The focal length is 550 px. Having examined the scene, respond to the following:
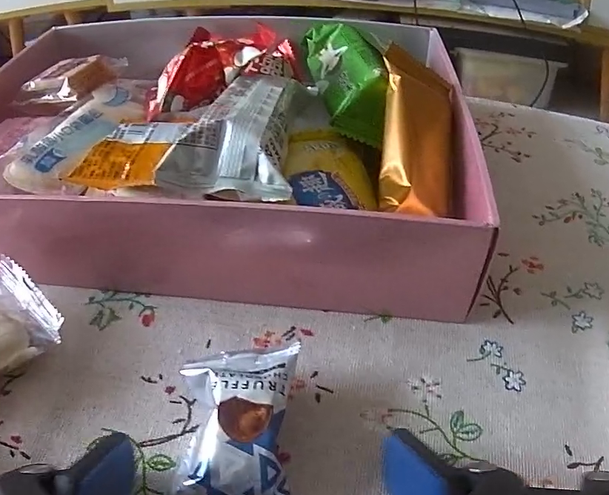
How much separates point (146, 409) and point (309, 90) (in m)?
0.191

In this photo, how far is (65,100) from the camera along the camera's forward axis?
0.863 ft

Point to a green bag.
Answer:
[346,83]

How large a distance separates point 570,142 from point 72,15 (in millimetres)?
1104

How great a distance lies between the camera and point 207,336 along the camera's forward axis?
7.57 inches

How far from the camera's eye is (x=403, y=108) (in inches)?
8.79

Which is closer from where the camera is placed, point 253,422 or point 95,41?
point 253,422

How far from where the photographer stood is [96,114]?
252 millimetres

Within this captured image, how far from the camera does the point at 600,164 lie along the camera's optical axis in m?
0.289

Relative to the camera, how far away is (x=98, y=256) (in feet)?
0.641

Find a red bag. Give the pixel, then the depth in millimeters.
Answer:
(201, 75), 260 millimeters

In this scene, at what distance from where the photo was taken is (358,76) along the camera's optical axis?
0.830ft

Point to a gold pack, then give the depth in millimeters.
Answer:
[416,146], 217 millimeters

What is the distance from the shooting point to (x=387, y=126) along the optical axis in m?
0.223

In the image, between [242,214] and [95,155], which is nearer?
[242,214]

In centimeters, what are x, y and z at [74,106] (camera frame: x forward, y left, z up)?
(25.6, 11.4, 7.4)

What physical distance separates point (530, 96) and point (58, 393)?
3.485 feet

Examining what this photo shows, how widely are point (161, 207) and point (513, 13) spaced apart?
35.21 inches

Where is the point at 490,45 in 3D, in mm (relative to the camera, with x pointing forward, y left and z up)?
(947, -350, 382)

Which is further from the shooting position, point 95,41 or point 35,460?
point 95,41

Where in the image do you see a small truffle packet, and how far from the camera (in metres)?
[235,450], 0.142 metres
